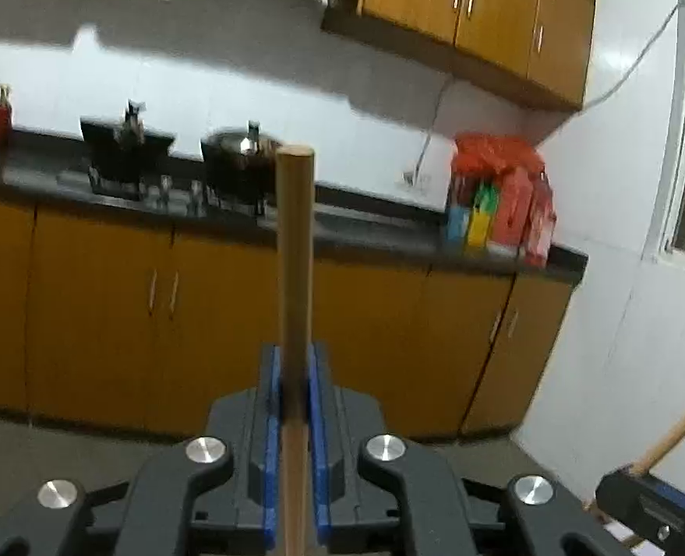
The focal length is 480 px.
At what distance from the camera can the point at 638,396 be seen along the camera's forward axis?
148.5cm

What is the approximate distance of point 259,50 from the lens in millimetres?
1667

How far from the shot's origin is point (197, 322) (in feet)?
4.309

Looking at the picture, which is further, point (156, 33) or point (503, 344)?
point (503, 344)

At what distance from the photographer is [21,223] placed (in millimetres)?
1047

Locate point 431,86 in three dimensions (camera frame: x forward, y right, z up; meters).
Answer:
(1.966, 0.405, 0.830)

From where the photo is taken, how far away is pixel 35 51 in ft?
4.425

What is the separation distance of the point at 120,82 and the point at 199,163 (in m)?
0.436

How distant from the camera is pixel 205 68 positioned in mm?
1612

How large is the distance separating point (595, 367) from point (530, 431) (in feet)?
1.429

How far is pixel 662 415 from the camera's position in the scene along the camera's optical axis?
54.12 inches

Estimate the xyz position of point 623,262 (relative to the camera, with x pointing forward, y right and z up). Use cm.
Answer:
(163.9, 109.8, 3.7)

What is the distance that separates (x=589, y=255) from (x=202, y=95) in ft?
5.462

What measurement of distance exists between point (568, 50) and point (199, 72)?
5.063 ft

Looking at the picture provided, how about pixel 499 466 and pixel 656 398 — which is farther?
pixel 499 466

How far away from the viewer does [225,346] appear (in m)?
1.365

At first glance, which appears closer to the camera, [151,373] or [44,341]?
[44,341]
